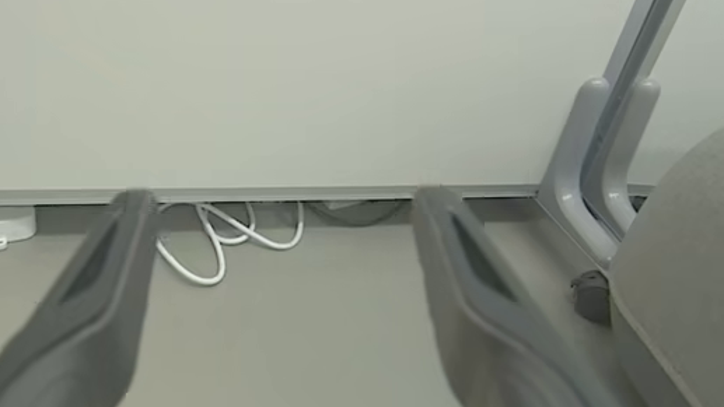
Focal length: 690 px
<question>the depth at the surface at (294, 379)? A rough figure will do.</question>
<answer>roughly 71 centimeters</answer>
<question>How far off is the surface at (48, 65) from whoever took this picture? A rough figure will do.</question>
<answer>roughly 66 centimeters</answer>
<question>Compute the depth of the surface at (335, 341) in camera coordinates. A rough figure will do.</question>
<answer>roughly 76 centimeters</answer>
<question>How far does the camera sit from the surface at (523, 20)? A rough figure will do.</question>
<answer>roughly 79 centimeters</answer>
<question>the depth at the surface at (209, 320)? A rough figure will do.</question>
<answer>roughly 75 centimeters</answer>
<question>Can you tell how far the surface at (339, 100) is from the camera? A rough figure will do.</question>
<answer>roughly 78 centimeters</answer>
